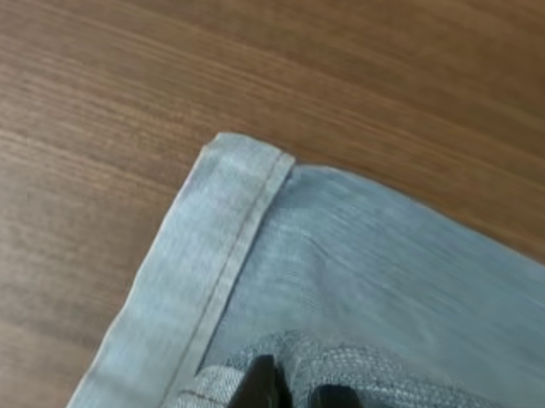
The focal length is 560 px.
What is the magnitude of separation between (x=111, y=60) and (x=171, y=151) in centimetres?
4.9

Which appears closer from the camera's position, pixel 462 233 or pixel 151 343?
pixel 151 343

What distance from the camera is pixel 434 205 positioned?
0.759ft

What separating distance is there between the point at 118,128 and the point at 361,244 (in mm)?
109

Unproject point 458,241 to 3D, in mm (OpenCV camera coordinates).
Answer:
(77, 15, 225)

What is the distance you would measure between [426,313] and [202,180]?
0.10 meters

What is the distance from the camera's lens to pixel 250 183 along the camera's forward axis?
0.732ft

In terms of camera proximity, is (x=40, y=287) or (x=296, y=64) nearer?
(x=40, y=287)

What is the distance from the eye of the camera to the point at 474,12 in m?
0.27

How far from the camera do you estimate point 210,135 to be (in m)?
0.23

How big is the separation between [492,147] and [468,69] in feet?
0.13

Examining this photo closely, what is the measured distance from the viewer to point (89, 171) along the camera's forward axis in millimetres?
221

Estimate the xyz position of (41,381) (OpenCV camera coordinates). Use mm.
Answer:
(-79, 61, 197)

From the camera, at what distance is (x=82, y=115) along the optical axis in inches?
8.98

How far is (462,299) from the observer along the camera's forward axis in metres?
0.22

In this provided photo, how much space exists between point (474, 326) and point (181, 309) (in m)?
0.11

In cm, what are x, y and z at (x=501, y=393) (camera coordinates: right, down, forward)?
(8.7, 7.2, 20.8)

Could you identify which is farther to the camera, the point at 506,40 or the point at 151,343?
the point at 506,40

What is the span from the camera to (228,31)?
247mm

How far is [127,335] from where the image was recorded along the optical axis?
20.2cm

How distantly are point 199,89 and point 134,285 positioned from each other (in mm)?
86

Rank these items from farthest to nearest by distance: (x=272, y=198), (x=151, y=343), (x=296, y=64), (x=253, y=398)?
(x=296, y=64)
(x=272, y=198)
(x=151, y=343)
(x=253, y=398)

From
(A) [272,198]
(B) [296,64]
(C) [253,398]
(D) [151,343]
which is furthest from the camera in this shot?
(B) [296,64]
